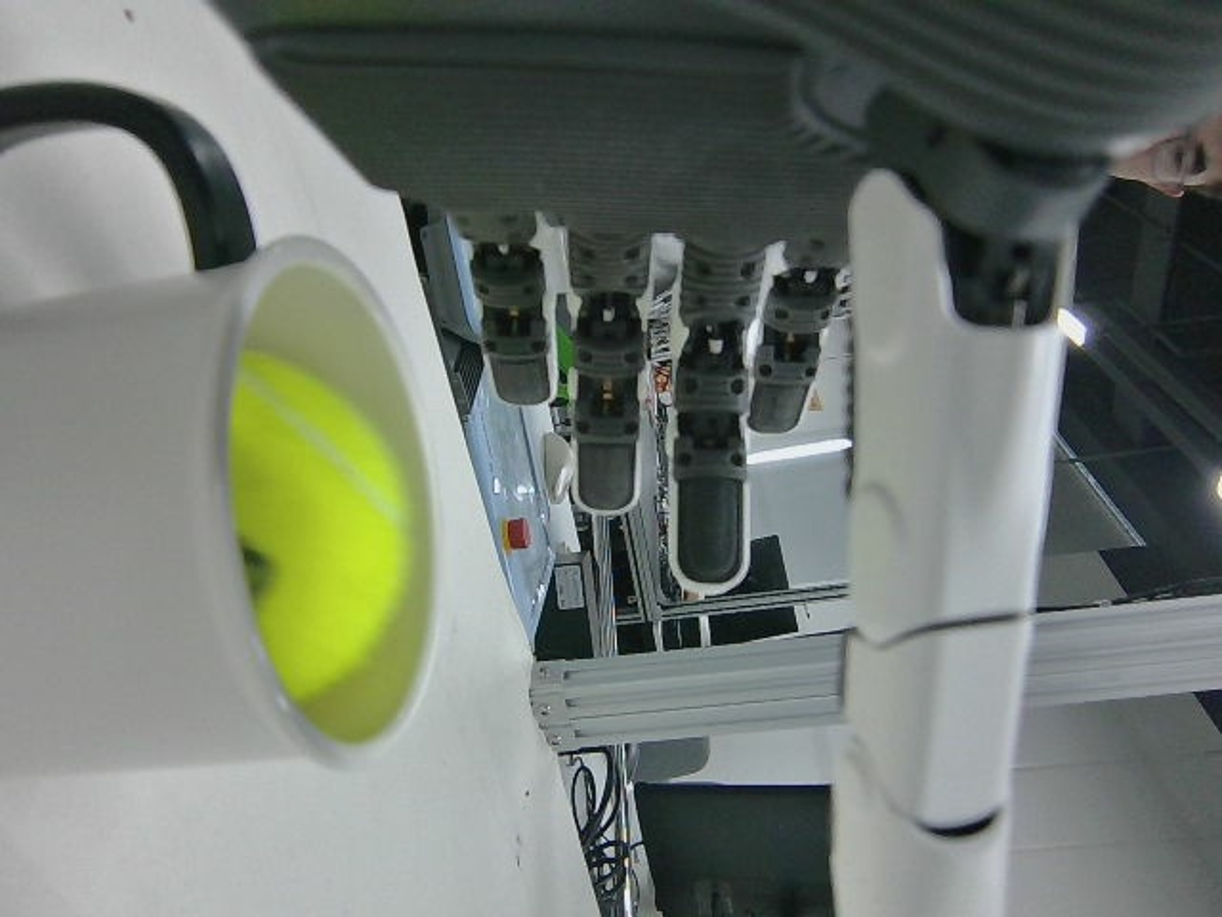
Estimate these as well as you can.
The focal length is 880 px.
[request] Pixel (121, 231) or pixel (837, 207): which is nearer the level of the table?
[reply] pixel (121, 231)
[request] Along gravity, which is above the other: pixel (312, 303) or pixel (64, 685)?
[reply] pixel (312, 303)
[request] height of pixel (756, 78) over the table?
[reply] about 16.1 cm
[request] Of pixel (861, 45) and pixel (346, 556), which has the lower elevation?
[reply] pixel (346, 556)
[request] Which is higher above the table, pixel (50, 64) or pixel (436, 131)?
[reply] pixel (436, 131)
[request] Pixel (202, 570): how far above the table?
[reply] about 7.8 cm
